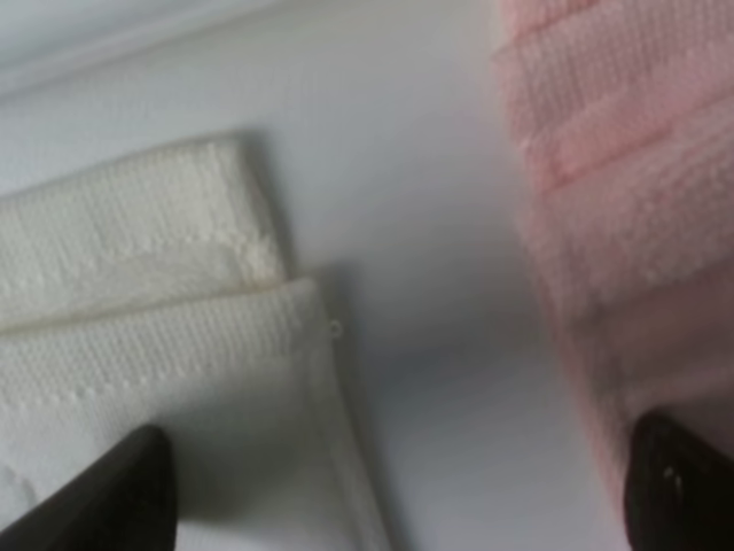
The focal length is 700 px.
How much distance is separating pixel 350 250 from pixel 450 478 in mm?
47

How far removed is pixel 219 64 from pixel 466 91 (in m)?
0.04

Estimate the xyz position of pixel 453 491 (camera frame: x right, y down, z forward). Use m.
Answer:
(0.016, 0.040, 0.128)

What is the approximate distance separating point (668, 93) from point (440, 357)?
5.3 centimetres

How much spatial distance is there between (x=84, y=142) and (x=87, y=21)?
0.02m

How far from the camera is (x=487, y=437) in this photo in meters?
0.12

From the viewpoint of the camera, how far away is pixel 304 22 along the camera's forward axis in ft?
0.33

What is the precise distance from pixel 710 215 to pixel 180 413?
0.296 feet

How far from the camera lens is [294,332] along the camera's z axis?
0.12m

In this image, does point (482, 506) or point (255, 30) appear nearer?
point (255, 30)

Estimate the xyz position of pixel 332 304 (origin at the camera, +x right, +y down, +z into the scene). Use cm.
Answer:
(-0.5, 0.5, 11.5)

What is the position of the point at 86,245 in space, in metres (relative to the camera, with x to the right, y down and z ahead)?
(-0.043, -0.004, 0.110)

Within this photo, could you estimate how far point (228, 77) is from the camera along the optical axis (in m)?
0.10

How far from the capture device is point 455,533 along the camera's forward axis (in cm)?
13.1

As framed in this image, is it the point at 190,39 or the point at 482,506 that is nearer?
the point at 190,39

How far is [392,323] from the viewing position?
0.381 feet

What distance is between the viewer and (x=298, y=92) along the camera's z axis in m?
0.10

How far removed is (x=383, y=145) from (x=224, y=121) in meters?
0.02

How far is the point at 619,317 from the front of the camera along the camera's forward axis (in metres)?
0.11

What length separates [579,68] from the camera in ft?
0.33
